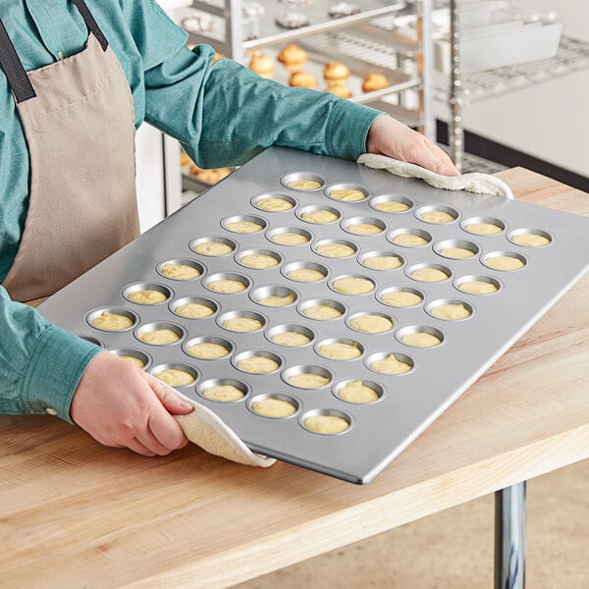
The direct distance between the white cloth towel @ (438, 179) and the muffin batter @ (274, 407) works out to 1.7 feet.
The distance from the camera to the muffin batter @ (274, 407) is 5.7 feet.
